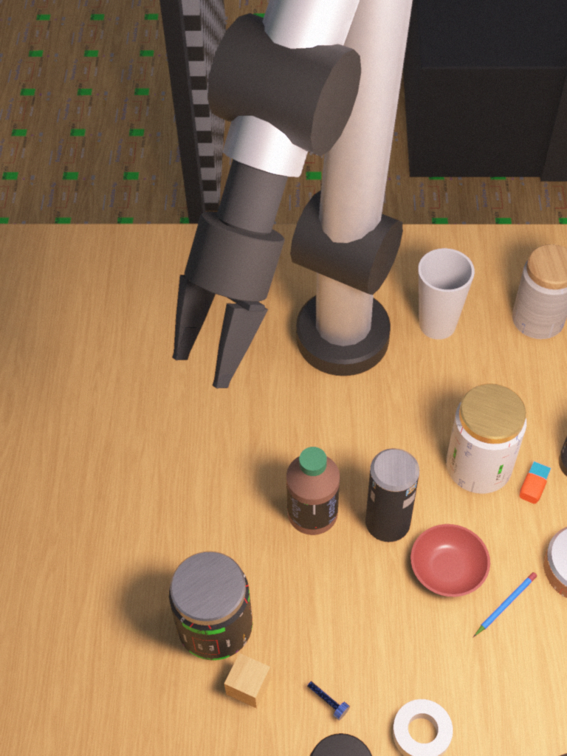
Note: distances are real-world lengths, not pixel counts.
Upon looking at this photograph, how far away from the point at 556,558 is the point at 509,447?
0.135 meters

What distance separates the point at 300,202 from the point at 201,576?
181.3cm

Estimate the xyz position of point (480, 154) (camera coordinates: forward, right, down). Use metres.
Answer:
(2.809, 0.495, -0.562)

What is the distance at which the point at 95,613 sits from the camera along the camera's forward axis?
49.50 inches

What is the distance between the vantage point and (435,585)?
1.259m

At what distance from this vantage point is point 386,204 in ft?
9.299

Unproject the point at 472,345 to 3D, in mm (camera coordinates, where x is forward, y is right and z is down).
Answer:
(1452, 246, -42)

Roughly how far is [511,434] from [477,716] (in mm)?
304

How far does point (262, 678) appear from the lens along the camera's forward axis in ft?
3.856

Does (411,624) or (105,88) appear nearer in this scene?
(411,624)

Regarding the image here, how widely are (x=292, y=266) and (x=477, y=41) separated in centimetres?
134.5

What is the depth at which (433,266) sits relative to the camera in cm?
141.2

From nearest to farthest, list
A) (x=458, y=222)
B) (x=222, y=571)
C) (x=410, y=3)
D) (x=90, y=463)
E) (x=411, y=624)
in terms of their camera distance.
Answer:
(x=410, y=3)
(x=222, y=571)
(x=411, y=624)
(x=90, y=463)
(x=458, y=222)

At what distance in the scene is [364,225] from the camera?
123.6 centimetres

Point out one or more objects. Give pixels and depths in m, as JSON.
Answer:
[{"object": "plug", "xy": [534, 483], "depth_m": 1.318}]

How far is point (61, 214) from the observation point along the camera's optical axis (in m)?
2.837

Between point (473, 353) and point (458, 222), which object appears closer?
point (473, 353)

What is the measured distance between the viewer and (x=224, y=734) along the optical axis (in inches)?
46.44
